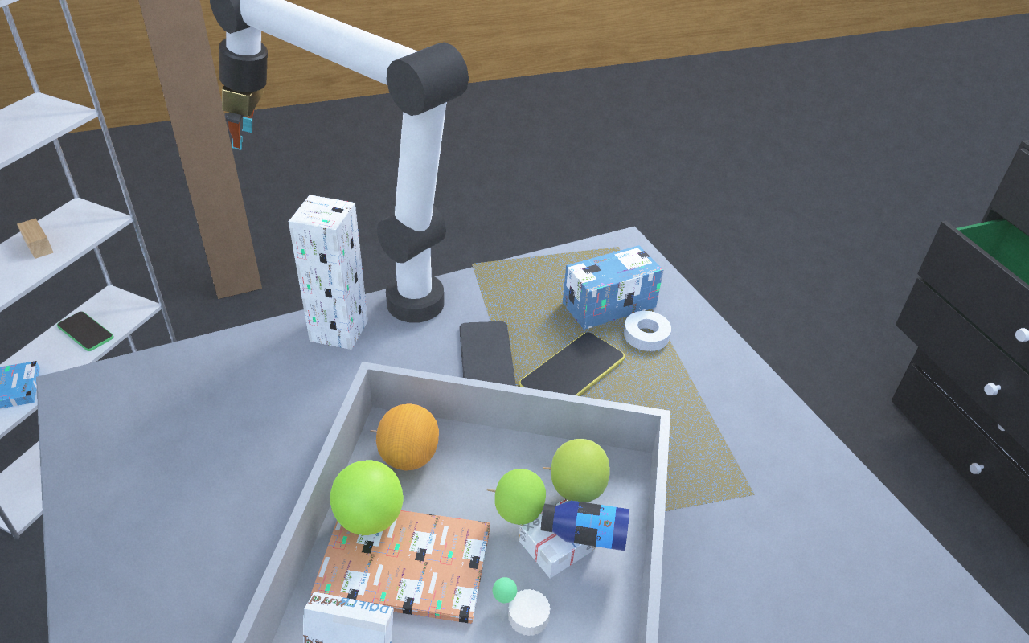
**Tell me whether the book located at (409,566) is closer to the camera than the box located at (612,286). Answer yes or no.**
yes

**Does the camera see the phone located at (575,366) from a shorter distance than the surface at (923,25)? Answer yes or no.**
yes

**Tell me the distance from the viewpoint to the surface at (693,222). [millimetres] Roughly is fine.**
2932 millimetres

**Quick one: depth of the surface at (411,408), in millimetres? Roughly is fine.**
1000 millimetres

